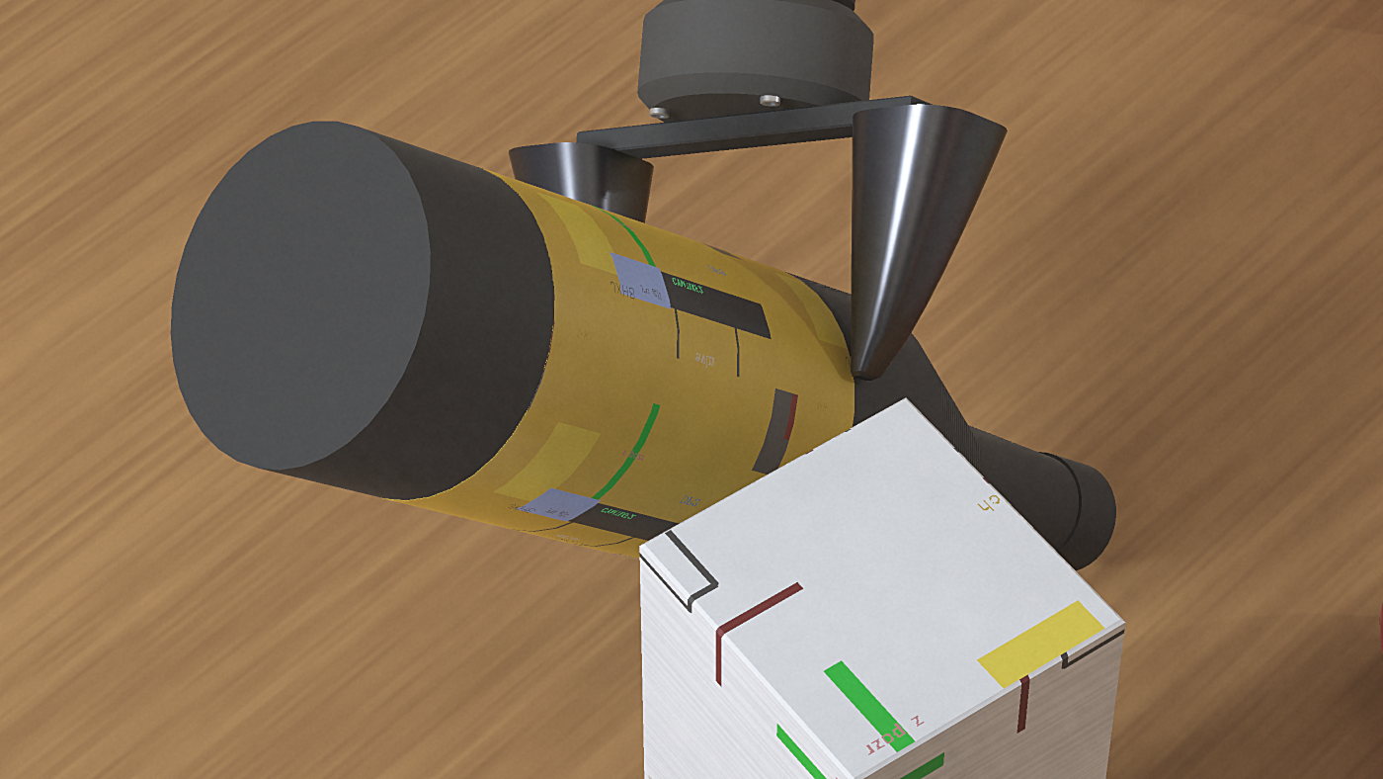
distance pixel (865, 383) and the bottle seen at (530, 352)
Answer: ~12.2 centimetres
distance pixel (1378, 452) and pixel (633, 776)
Answer: ~23.5 centimetres
distance pixel (1175, 337) and pixel (1207, 475)
Answer: ~5.1 centimetres
